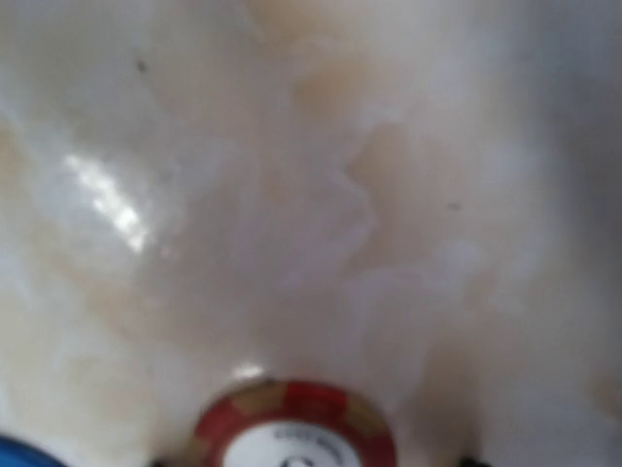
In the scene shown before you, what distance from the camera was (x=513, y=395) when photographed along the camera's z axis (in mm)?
87

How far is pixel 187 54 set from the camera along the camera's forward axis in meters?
0.067

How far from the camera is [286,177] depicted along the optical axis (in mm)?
73

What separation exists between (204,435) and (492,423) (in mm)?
55

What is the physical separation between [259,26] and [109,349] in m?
0.060

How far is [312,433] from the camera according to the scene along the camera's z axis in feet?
0.282

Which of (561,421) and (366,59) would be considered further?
(561,421)

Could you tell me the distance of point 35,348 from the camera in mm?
84

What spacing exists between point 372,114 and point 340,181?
1.1 centimetres

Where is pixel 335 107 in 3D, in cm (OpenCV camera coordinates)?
(0.4, -1.8, 6.9)

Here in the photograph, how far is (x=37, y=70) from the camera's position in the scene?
0.067 m

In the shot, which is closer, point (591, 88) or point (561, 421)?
point (591, 88)

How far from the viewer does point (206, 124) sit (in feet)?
0.230

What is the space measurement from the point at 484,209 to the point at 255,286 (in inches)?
1.50

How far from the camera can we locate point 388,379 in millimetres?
85

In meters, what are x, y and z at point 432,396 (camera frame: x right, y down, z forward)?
(0.023, 0.030, 0.087)

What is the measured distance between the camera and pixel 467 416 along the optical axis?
8.8 cm

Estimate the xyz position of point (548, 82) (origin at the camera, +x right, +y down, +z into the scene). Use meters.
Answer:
(0.036, -0.022, 0.067)

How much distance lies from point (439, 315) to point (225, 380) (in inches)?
1.53

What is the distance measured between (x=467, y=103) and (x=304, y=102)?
0.024m
